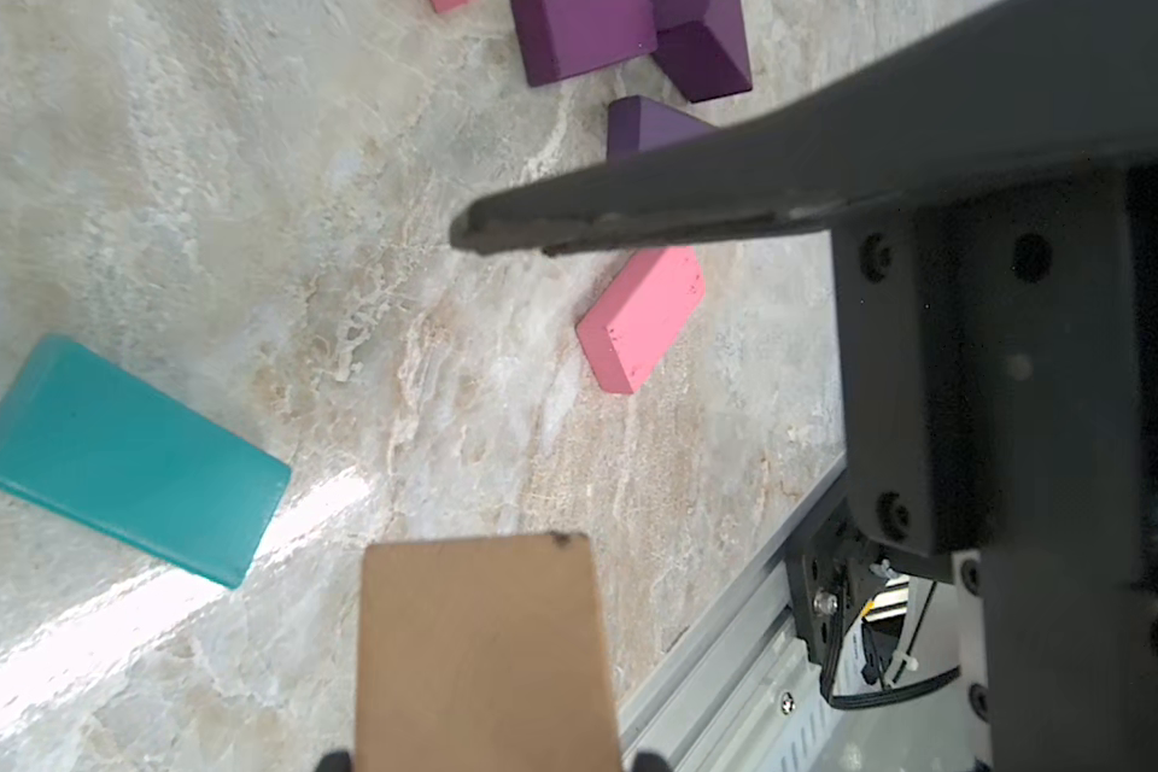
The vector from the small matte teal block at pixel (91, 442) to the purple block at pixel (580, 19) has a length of 19 centimetres.
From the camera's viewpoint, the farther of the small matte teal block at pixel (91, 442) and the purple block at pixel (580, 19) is the purple block.
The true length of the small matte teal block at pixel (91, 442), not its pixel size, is 6 centimetres.
